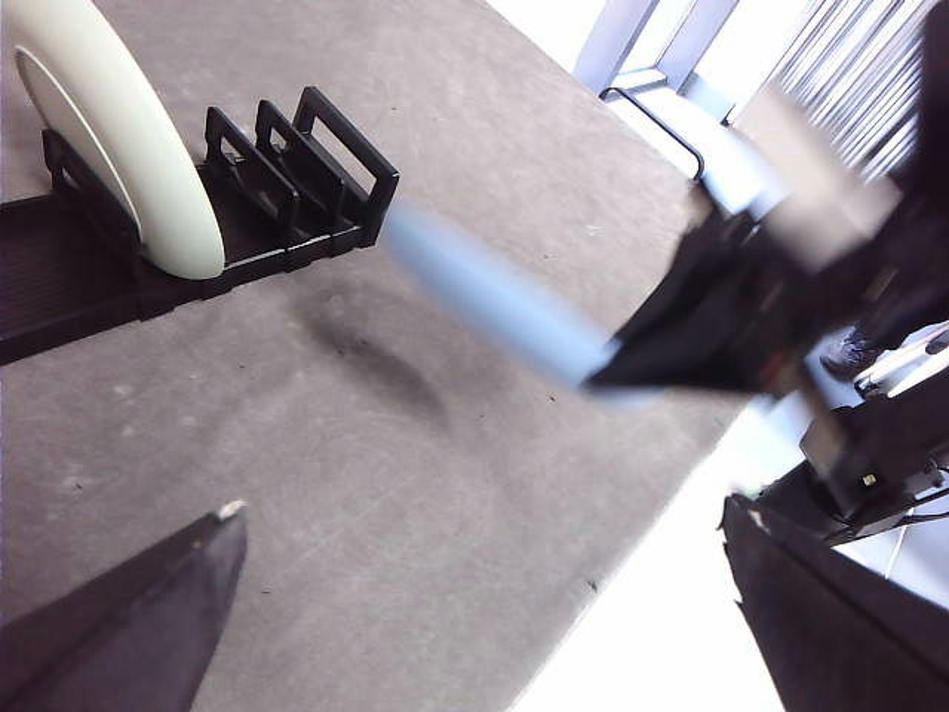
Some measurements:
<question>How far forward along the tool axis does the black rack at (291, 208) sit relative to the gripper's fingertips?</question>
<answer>Approx. 40.7 cm</answer>
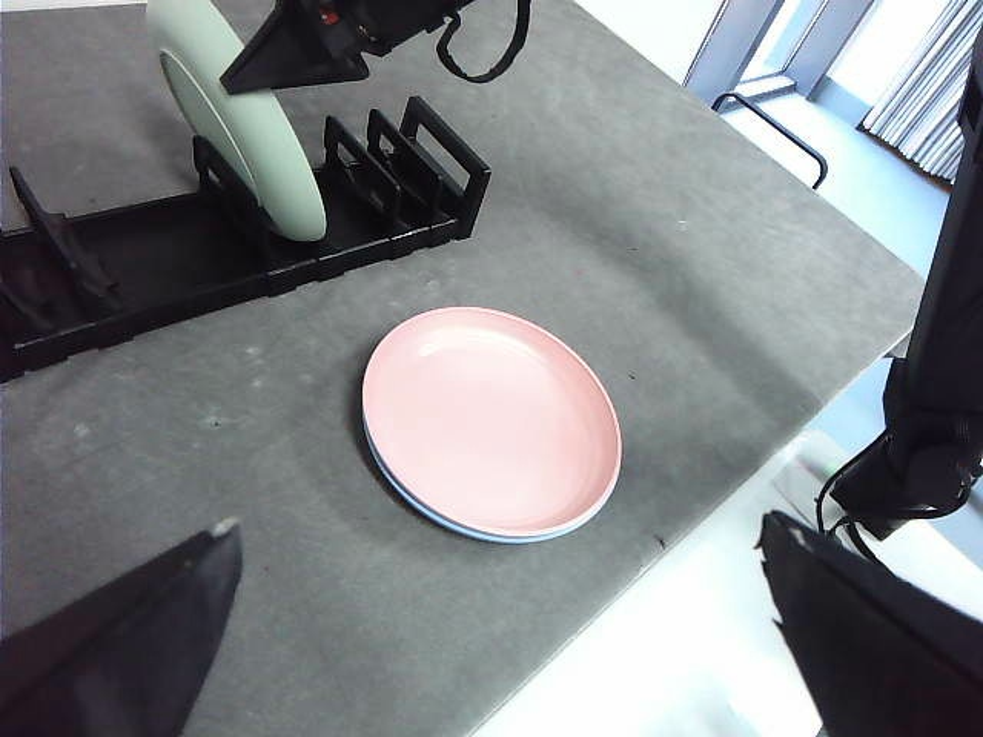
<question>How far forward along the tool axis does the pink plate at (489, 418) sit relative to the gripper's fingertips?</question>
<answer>Approx. 39.0 cm</answer>
